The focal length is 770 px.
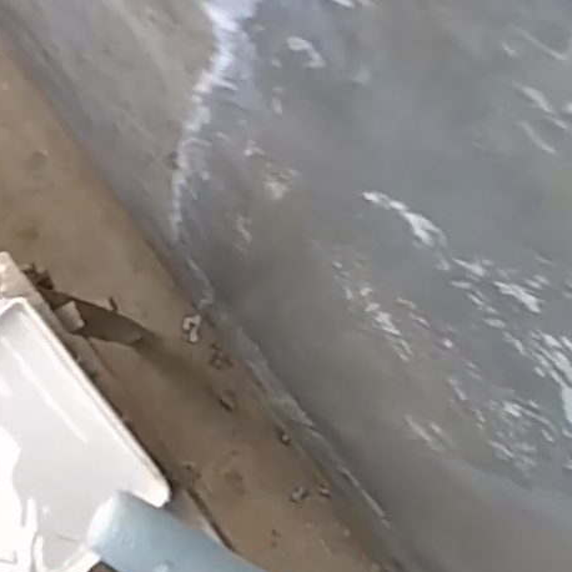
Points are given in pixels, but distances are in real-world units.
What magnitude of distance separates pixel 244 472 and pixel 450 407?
5.072 ft

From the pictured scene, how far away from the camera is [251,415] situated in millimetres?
2252

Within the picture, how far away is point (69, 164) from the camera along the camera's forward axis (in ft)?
7.314

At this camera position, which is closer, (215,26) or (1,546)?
(215,26)

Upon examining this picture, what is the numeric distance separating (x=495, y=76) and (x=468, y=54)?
0.052 feet

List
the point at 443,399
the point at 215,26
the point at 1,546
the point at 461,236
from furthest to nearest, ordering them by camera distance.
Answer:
1. the point at 1,546
2. the point at 443,399
3. the point at 215,26
4. the point at 461,236

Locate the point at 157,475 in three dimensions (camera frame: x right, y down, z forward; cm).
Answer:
(-18.1, 25.9, 108.6)

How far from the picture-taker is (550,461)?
2.130ft

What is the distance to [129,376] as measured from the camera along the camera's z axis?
225.9 cm

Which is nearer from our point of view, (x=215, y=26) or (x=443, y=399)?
(x=215, y=26)

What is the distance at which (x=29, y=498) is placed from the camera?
3.523ft

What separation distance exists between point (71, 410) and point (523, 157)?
85.1 centimetres

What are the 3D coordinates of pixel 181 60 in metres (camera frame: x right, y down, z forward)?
(-0.104, -0.225, 0.748)

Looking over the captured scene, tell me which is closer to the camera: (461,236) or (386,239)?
(461,236)

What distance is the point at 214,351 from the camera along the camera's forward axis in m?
2.262

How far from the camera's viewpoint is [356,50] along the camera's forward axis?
448 mm

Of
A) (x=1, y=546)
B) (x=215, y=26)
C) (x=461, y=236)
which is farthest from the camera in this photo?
(x=1, y=546)

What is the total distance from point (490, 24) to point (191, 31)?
0.392m

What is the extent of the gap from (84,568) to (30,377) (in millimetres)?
264

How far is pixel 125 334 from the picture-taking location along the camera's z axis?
222.0 centimetres

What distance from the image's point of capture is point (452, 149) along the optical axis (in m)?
0.439

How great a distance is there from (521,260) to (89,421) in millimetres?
774

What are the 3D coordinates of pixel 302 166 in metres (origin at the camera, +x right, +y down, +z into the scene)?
(0.013, -0.105, 0.682)
